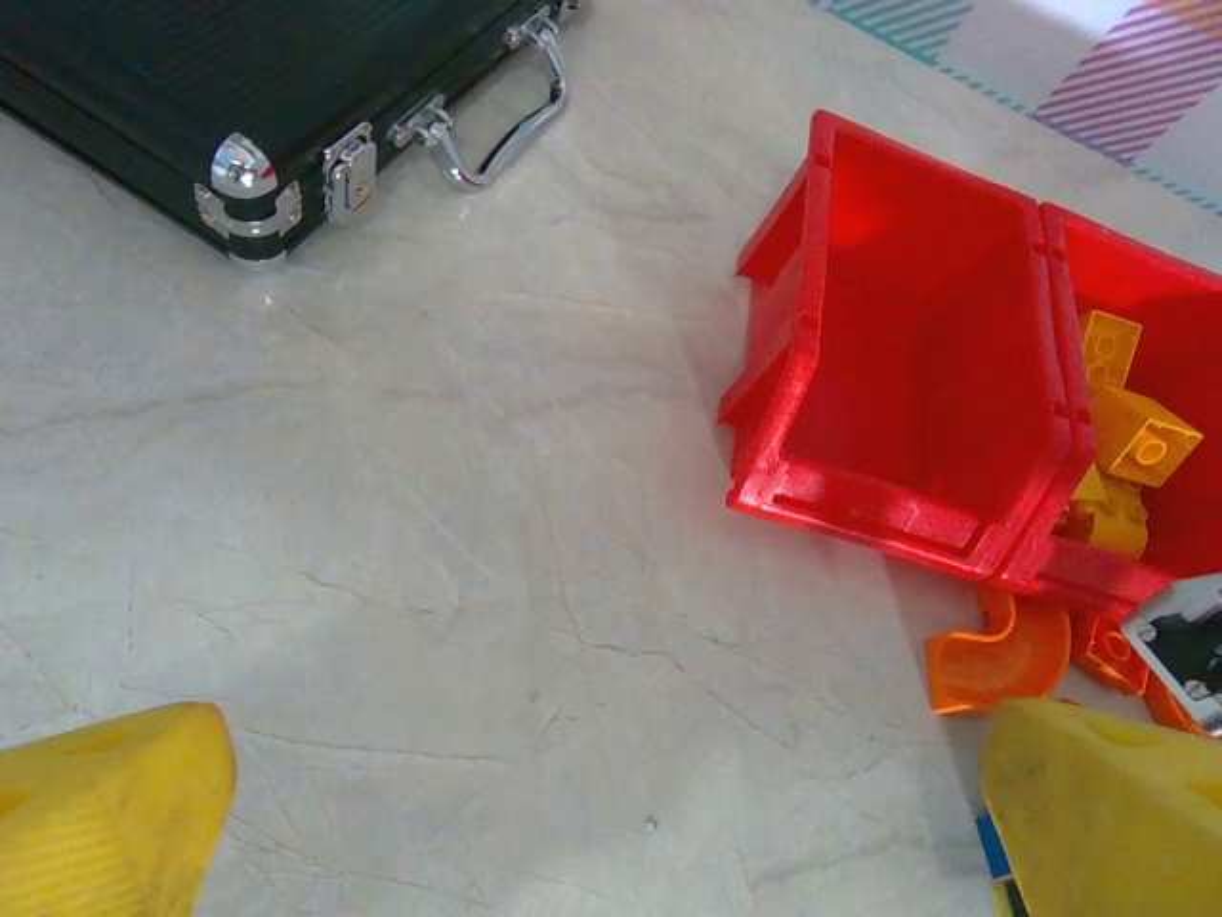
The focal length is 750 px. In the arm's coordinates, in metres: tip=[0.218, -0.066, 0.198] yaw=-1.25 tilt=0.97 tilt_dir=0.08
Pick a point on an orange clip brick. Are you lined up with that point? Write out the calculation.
Orange clip brick: at (1020, 658)
Where the gripper would land, going straight down: (428, 810)
Gap right in the image ≈ 0.243 m
Gap up in the image ≈ 0.058 m
Image right, in the arm's axes = (cos(yaw), sin(yaw)) = (cos(-1.25), sin(-1.25)) = (0.315, -0.949)
Image up, in the arm's axes = (-sin(yaw), cos(yaw)) = (0.949, 0.315)
Move = gap right × image right + gap up × image up = 0.243 × (0.315, -0.949) + 0.058 × (0.949, 0.315) = (0.132, -0.212) m
Goal = tip + move = (0.218, -0.066) + (0.132, -0.212) = (0.350, -0.278) m
Length of the move = √(0.132² + (-0.212)²) = 0.250 m
Lined up (within 0.02 m)? 0.250 ≥ 0.02, so no
